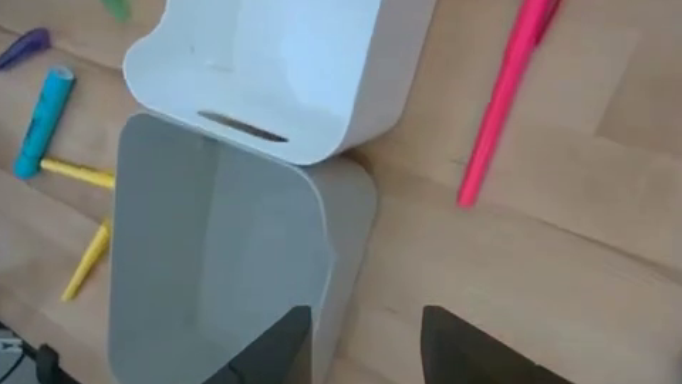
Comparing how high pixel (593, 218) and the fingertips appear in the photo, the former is higher.
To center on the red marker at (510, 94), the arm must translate right.
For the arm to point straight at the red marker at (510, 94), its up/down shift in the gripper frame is 4.7 centimetres up.
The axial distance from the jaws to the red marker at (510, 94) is 14.5 centimetres.
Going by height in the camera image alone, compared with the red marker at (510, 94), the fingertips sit lower.
